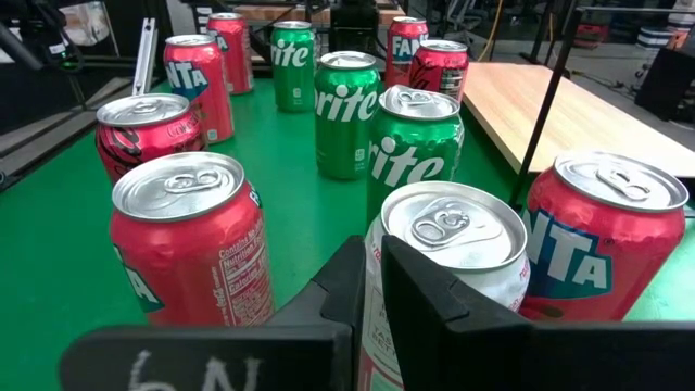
> How is the silver pull-tab lid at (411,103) positioned relative to the camera? Give its x, y, z in metres, where the axes are x forward, y left, z up.
(0.247, -0.045, 0.062)
